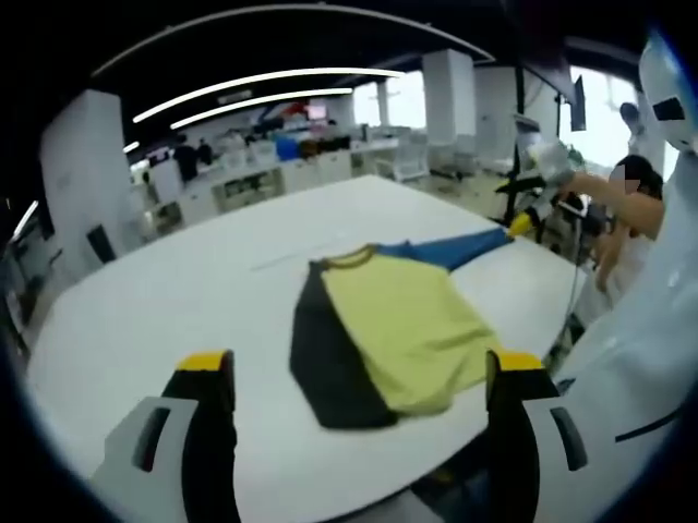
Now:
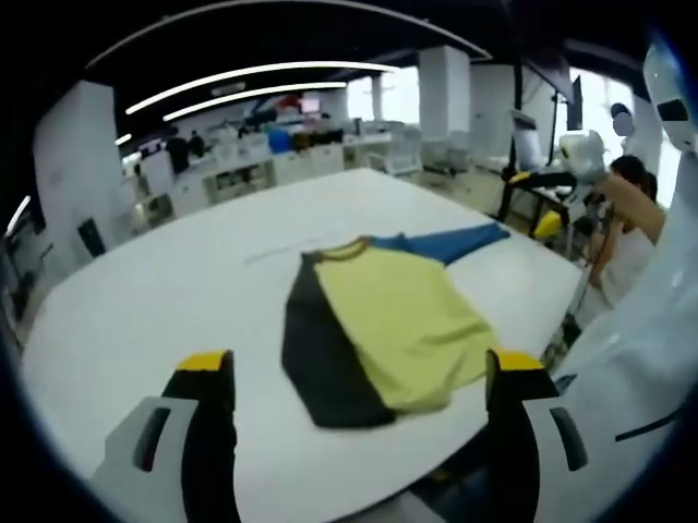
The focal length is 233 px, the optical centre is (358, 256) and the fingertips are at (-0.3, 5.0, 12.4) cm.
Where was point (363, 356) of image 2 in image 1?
[367, 360]
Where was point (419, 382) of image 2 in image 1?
[421, 385]
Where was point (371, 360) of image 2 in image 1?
[375, 363]
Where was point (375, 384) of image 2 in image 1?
[378, 386]
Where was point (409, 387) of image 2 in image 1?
[411, 389]
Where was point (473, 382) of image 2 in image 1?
[474, 386]
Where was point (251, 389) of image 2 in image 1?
[257, 392]
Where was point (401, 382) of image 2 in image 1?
[404, 385]
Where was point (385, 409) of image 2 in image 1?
[387, 411]
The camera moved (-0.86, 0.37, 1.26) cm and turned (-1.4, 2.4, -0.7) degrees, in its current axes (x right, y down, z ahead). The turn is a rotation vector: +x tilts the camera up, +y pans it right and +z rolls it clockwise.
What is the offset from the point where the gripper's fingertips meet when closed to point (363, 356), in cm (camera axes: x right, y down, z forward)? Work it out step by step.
Match in image 1: (367, 360)
Lens distortion: small
With the camera's turn undone = (367, 360) rotated by (1.4, -2.4, 0.7) degrees = (356, 353)
Shift in x = 356 - 363 = -7 px, too small to triangulate
Depth ≈ 30.3 cm
Right of the camera ≈ 0.7 cm
Down from the camera ≈ 14.1 cm
From the fingertips = (right, down, depth) - fingertips = (0.7, 14.1, 30.3) - (-0.3, 5.0, 12.4) = (1.0, 9.1, 17.9) cm
Is that point where the fingertips would close? no
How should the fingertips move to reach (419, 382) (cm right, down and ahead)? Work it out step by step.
Match in image 1: (421, 385)
Lens distortion: too large to triangulate
Depth ≈ 26.9 cm
Right of the camera ≈ 8.1 cm
Down from the camera ≈ 16.9 cm
From the fingertips = (right, down, depth) - fingertips = (8.1, 16.9, 26.9) - (-0.3, 5.0, 12.4) = (8.4, 11.9, 14.5) cm
Is that point where the fingertips would close? no
